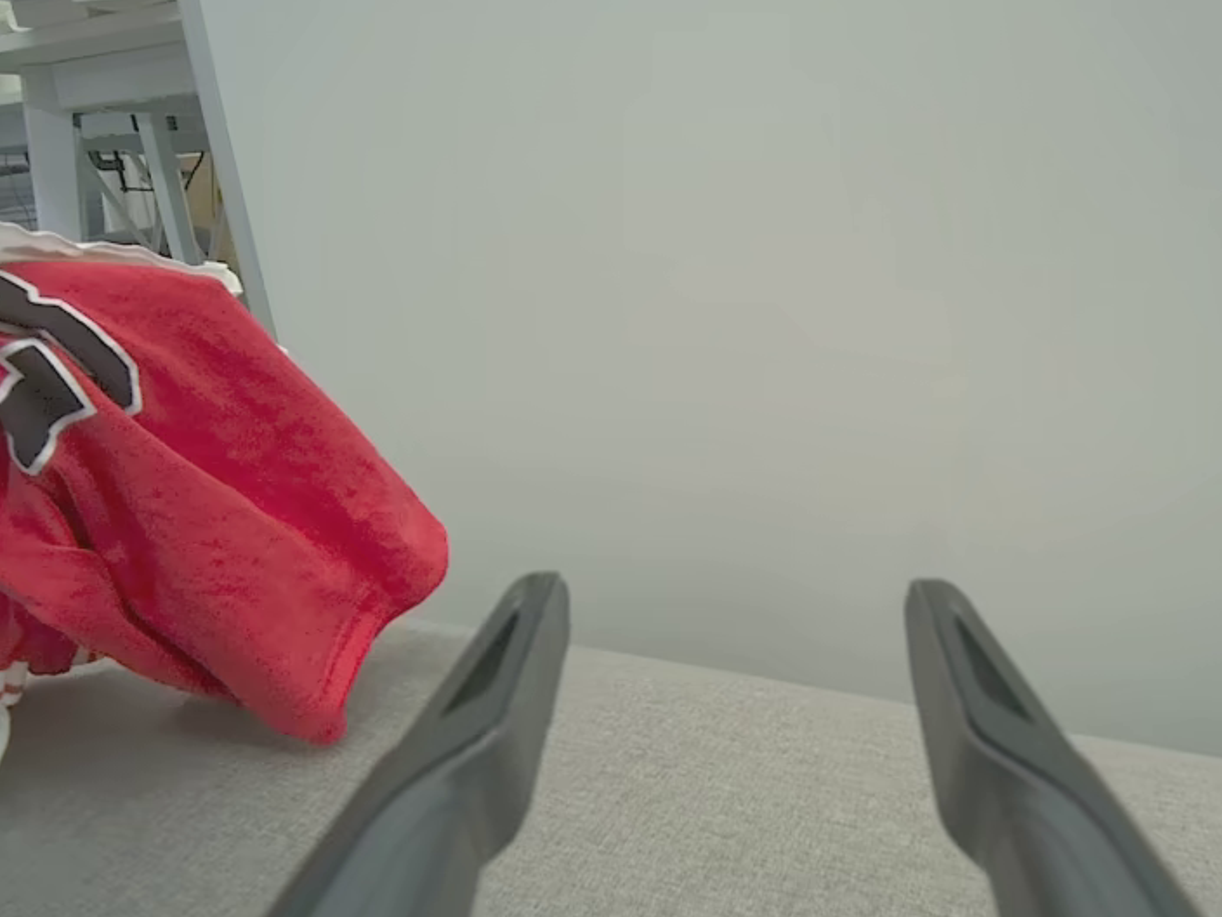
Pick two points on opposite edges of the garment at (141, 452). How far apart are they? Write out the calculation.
Physical span ≈ 14.9 cm
Edges: (122, 663), (159, 259)
Span in pixels = sqrt((159 - 122)^2 + (663 - 259)^2) = 406 px
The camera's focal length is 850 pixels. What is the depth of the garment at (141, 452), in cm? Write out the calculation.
Depth = focal length * physical span / span in pixels = 850 * 14.9 / 406 = 31.2 cm
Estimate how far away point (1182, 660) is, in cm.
51.7
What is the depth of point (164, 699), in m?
0.40
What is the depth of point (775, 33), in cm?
47.9
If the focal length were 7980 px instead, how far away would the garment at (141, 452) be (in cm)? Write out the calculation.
Depth = focal length * physical span / span in pixels = 7980 * 14.9 / 406 = 292.9 cm
